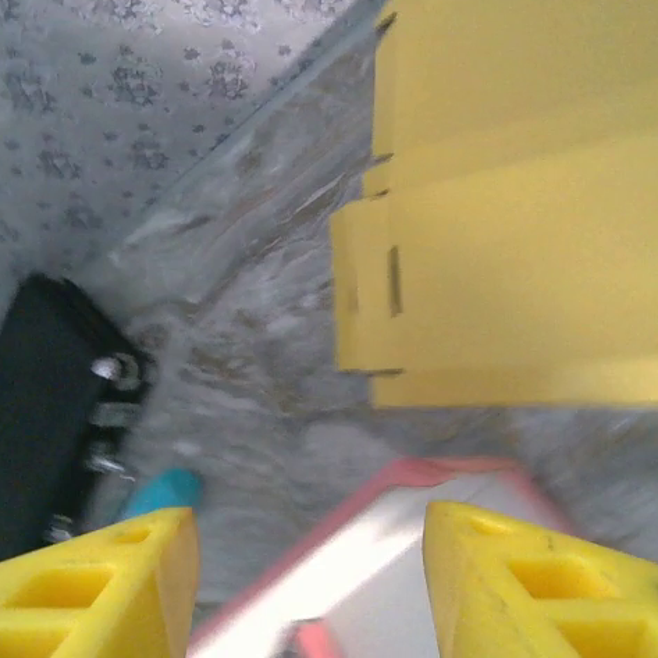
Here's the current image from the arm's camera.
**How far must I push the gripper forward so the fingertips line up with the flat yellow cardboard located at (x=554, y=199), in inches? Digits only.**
10.6

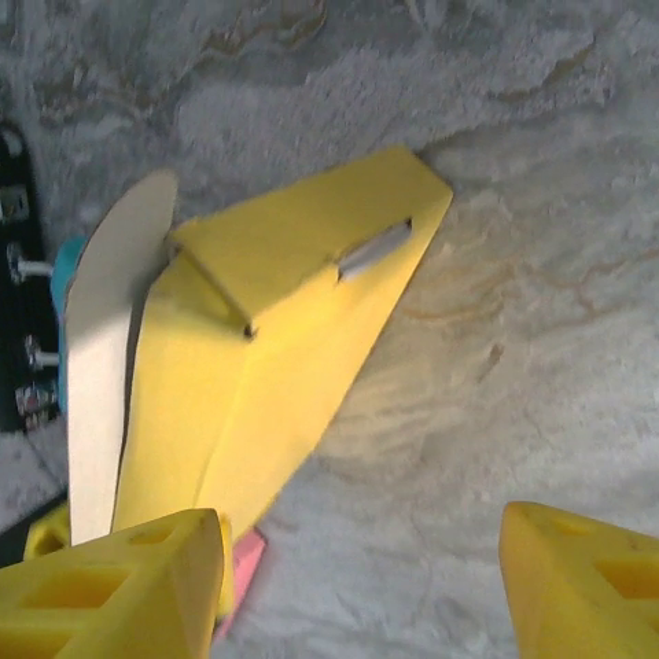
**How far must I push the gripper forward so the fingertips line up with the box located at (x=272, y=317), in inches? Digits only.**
2.1

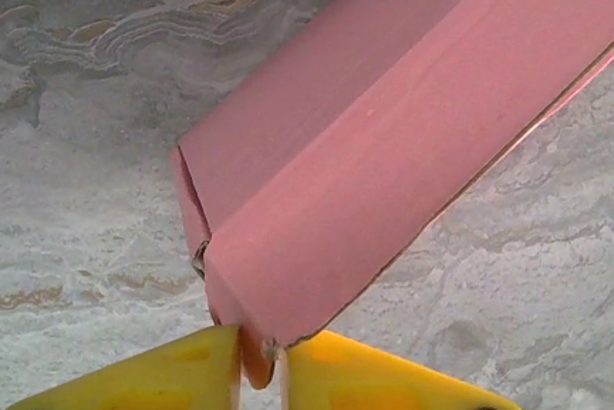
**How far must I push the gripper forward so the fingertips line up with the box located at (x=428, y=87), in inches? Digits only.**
0.8

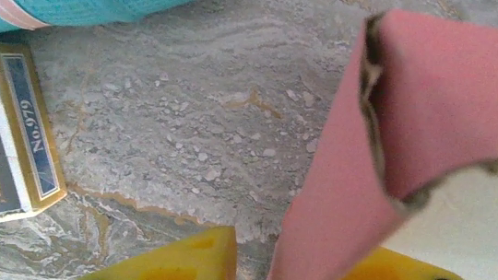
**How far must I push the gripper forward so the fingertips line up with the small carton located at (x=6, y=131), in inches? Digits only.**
1.3

